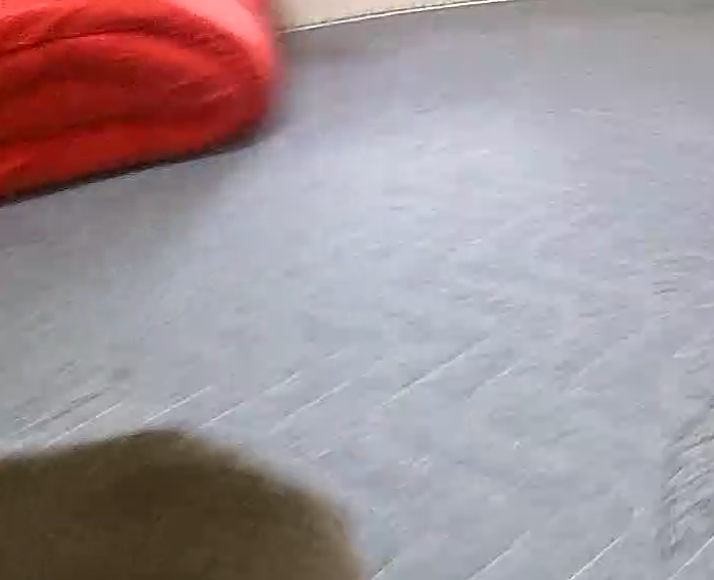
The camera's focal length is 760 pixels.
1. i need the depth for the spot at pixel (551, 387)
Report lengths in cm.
38.6 cm, roughly.
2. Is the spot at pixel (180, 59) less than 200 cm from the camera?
yes
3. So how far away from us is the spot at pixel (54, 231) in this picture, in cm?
71.3 cm or so.
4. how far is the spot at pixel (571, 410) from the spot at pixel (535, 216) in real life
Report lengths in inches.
Close to 8.5 in.
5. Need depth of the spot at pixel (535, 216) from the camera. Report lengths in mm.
Estimated at 552 mm.
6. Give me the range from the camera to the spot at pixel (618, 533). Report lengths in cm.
The depth is 29.6 cm.
